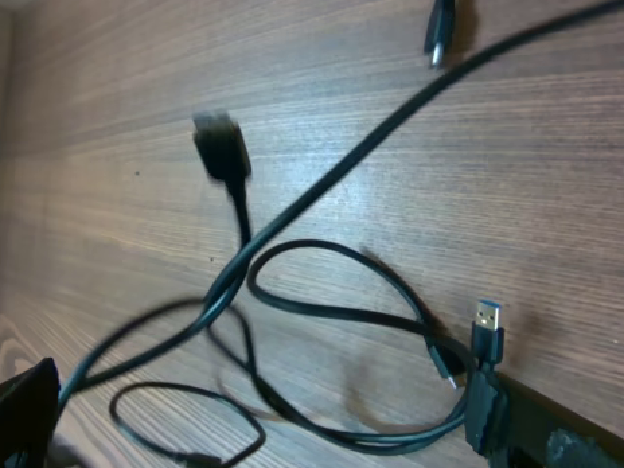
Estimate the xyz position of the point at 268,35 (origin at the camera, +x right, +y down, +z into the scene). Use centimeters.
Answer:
(-3.8, -16.9, 36.8)

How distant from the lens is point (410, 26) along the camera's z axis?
29.2 centimetres

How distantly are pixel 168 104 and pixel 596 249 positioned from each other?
1.285 feet

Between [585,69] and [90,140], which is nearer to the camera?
[585,69]

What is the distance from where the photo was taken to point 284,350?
0.337m

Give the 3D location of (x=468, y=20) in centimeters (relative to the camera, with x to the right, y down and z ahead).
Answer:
(9.3, -12.8, 27.1)

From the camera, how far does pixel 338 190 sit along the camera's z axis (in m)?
0.317

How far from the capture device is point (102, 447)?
19.10 inches

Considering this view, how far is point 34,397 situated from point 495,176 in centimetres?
24.5

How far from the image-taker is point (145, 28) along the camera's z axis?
48.3 cm

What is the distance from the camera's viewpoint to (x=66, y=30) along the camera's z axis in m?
0.611

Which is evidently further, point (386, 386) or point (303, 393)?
point (303, 393)

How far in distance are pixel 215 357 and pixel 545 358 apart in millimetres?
255

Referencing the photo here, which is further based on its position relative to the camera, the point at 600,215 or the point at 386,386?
the point at 386,386

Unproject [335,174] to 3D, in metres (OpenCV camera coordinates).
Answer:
(0.016, -0.042, 0.312)

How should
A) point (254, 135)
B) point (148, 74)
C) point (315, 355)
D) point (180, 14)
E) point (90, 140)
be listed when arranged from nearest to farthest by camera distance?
point (315, 355) → point (254, 135) → point (180, 14) → point (148, 74) → point (90, 140)

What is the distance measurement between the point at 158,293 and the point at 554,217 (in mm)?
353

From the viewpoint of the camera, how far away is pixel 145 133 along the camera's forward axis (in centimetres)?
46.8

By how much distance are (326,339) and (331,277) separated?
4.5 centimetres

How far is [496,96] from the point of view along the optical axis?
25.9 cm

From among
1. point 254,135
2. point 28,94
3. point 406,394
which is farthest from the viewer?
point 28,94

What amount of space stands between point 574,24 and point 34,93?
2.445ft

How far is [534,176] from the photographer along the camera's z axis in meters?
0.246
